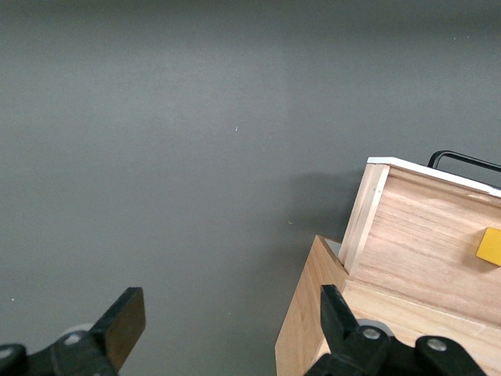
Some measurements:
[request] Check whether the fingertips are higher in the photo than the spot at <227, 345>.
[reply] yes
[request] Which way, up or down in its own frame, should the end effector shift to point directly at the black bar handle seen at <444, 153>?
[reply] up
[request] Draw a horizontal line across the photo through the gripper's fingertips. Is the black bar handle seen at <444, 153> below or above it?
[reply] above
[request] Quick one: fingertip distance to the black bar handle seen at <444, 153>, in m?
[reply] 0.391 m
